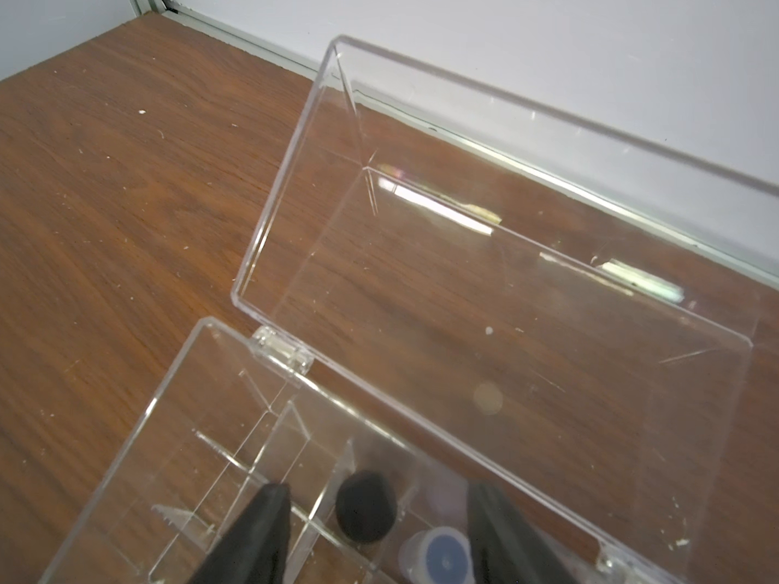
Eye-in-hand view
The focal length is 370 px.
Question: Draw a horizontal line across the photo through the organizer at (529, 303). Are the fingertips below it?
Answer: Yes.

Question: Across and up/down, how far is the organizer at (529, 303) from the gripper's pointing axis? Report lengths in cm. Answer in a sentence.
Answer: Aligning the claw with the organizer at (529, 303) in gripper coordinates takes 11.7 cm right and 3.6 cm down.

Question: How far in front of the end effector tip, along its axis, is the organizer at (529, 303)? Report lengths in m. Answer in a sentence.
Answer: Depth-wise, along the approach, the organizer at (529, 303) lies in front of the fingers by 0.169 m.

